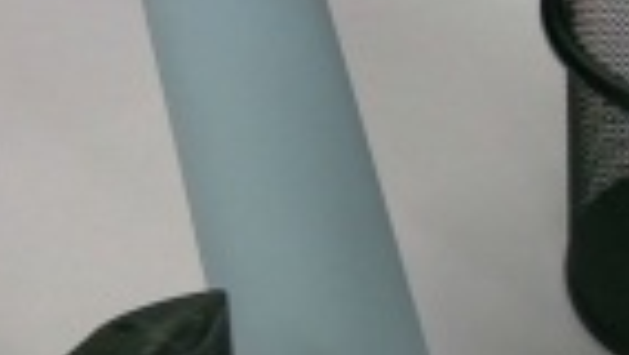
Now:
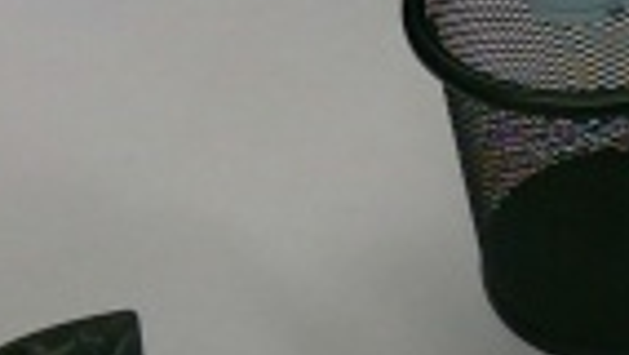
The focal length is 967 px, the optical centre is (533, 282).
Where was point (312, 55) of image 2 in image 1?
[393, 32]
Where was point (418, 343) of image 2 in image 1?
[493, 340]
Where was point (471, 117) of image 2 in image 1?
[598, 122]
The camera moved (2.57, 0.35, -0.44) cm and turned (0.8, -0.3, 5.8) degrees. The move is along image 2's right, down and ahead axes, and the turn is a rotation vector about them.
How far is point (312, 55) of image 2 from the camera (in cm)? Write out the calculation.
Same point in image 1: (393, 32)
Lens distortion: small
Without the rotation = (393, 32) rotated by (-0.8, 0.3, -5.8) degrees = (375, 62)
Parallax in x = 375 - 312 = 63 px
Pixels from centre = 375 - 533 = -158 px
Depth = (focal length * move right - pixels from centre * move ahead) / parallax = (967 * 2.57 - (-158) * (-0.44)) / 63 = (2485.19 - 69.52) / 63 = 2415.67 / 63 = 38.3 cm
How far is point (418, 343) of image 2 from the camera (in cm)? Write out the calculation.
Same point in image 1: (493, 340)
Lens distortion: small
Without the rotation = (493, 340) rotated by (-0.8, 0.3, -5.8) degrees = (505, 357)
Parallax in x = 505 - 418 = 87 px
Pixels from centre = 505 - 533 = -28 px
Depth = (focal length * move right - pixels from centre * move ahead) / parallax = (967 * 2.57 - (-28) * (-0.44)) / 87 = (2485.19 - 12.32) / 87 = 2472.87 / 87 = 28.4 cm
